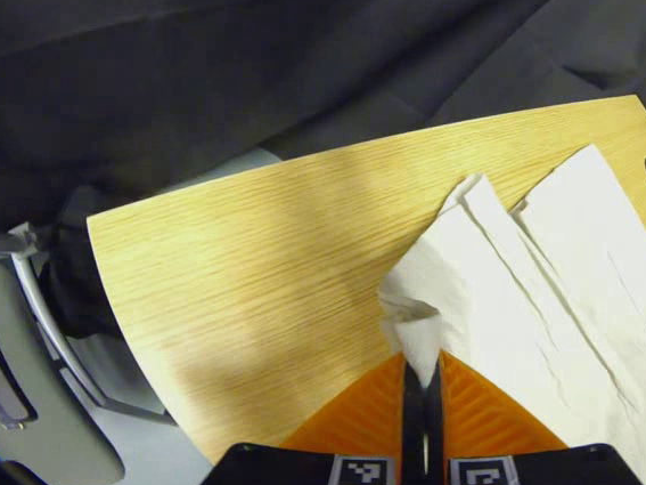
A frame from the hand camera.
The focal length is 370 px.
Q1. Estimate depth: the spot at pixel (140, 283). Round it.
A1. 6 inches

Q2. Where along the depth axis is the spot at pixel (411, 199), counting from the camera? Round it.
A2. 8 inches

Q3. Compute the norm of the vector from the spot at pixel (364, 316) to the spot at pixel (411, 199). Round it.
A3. 3 inches

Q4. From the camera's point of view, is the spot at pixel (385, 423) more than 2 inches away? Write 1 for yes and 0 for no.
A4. 1

